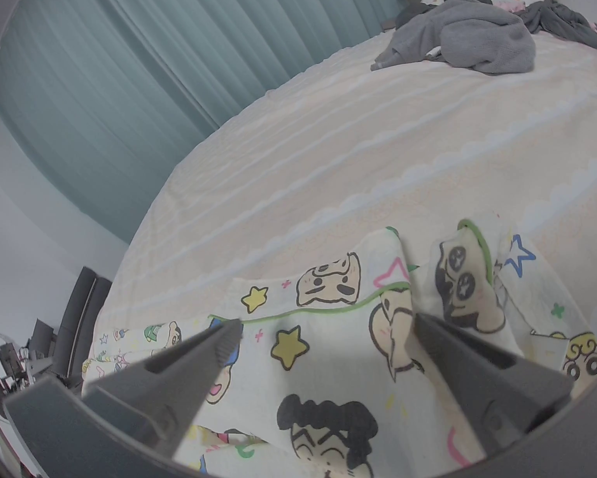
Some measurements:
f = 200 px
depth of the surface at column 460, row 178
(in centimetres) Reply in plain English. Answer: The depth of the surface at column 460, row 178 is 11.7cm.
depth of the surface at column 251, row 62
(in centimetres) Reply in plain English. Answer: The depth of the surface at column 251, row 62 is 96.1cm.
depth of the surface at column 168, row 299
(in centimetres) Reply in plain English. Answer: The depth of the surface at column 168, row 299 is 27.3cm.
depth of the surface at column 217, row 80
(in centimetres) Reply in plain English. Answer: The depth of the surface at column 217, row 80 is 101.5cm.
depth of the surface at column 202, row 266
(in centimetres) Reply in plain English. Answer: The depth of the surface at column 202, row 266 is 25.9cm.
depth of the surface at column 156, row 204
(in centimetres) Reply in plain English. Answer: The depth of the surface at column 156, row 204 is 79.5cm.
